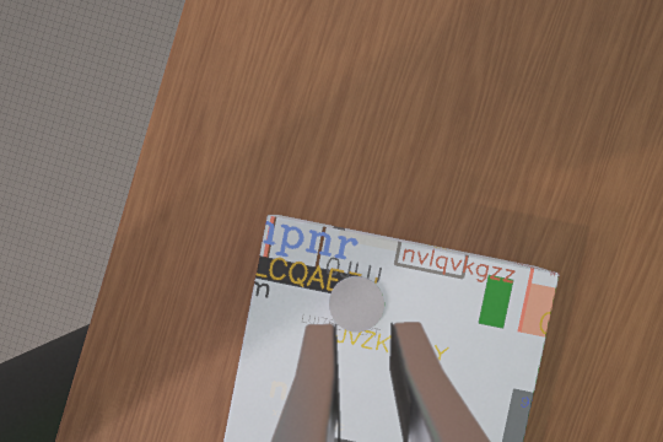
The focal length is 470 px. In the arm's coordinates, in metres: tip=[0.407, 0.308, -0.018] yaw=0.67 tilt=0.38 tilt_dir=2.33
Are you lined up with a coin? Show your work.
Coin: pixel (356, 303)
Where the gripper would land: (357, 302)
Error right in the picture ≈ 0.000 m
Error up in the picture ≈ 0.000 m
Picture right, in the arm's axes = (cos(yaw), sin(yaw)) = (cos(0.67), sin(0.67)) = (0.784, 0.621)
Picture up, in the arm's axes = (-sin(yaw), cos(yaw)) = (-0.621, 0.784)
Move = error right × picture right + error up × picture up = 0.000 × (0.784, 0.621) + 0.000 × (-0.621, 0.784) = (0.000, 0.000) m
Target = tip + move = (0.407, 0.308) + (0.000, 0.000) = (0.407, 0.308) m
Length of the move = √(0.000² + 0.000²) = 0.000 m
Lined up (within 0.02 m)? 0.000 < 0.02, so yes
